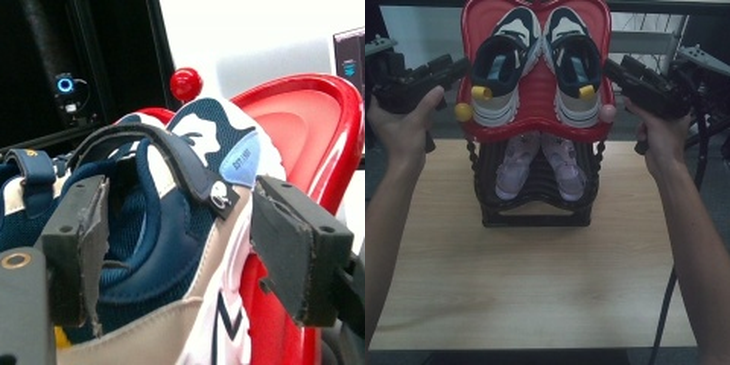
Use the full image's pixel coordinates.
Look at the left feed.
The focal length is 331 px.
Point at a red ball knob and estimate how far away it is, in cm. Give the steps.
Position in the image: (187, 84)
Opposite edges: (170, 91), (199, 77)
Size in the image = √((199 − 170)² + (91 − 77)²) = 32 px
Physical size ≈ 2.9 cm
Depth = focal length × physical size ÷ size in the image = 331 × 2.9 ÷ 32 = 30.0 cm
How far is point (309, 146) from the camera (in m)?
0.216
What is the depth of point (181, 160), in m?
0.148
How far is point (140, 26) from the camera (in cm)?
135.7
